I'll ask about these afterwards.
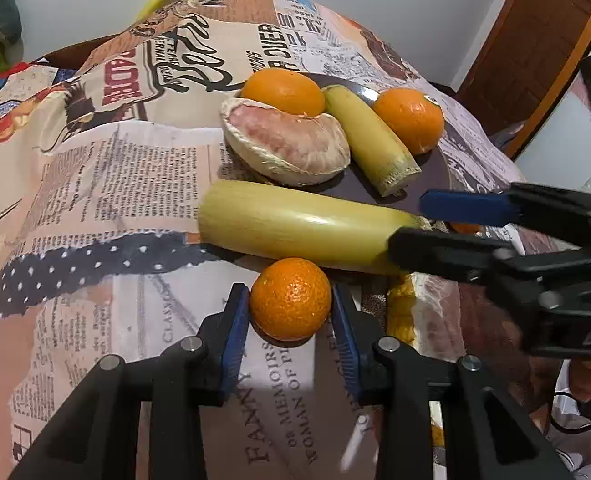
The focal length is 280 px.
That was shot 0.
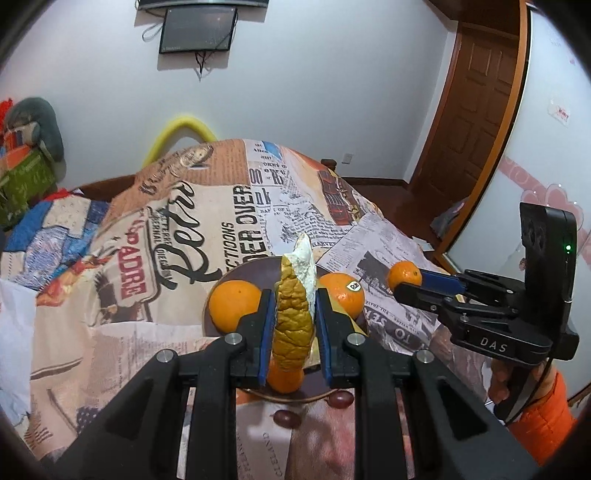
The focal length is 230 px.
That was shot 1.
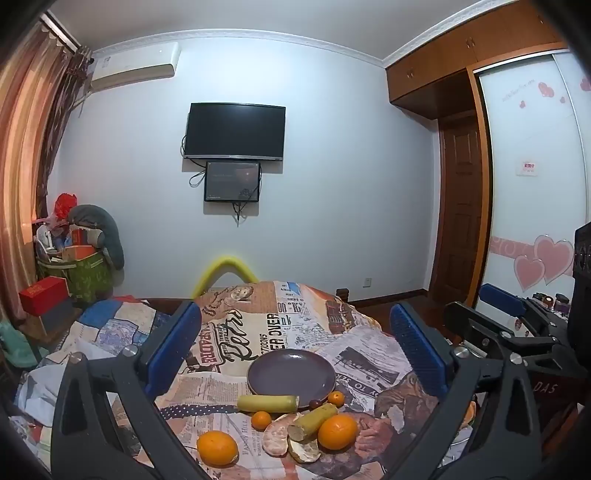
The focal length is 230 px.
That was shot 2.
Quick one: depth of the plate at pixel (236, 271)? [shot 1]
288 millimeters

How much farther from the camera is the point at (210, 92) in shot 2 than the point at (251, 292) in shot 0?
1300 millimeters

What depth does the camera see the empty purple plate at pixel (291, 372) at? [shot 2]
464 millimeters

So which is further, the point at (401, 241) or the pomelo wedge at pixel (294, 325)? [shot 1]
The point at (401, 241)

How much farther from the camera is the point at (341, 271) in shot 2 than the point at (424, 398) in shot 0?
1914 millimeters

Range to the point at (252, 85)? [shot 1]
1122 millimeters

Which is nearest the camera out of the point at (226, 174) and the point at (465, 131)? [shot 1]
The point at (226, 174)

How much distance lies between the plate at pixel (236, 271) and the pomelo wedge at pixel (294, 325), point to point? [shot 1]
196 millimeters

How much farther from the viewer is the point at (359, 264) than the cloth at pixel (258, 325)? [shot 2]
1318 millimeters

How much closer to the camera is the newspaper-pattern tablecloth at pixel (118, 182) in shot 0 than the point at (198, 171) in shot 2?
1365 millimeters

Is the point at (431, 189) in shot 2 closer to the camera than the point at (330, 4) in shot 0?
No

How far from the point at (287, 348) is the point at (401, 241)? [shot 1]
416 millimeters

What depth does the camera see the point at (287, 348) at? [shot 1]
115 millimeters

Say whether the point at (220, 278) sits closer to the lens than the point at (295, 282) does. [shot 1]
No

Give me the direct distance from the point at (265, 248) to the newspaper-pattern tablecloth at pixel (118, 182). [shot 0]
105 millimeters

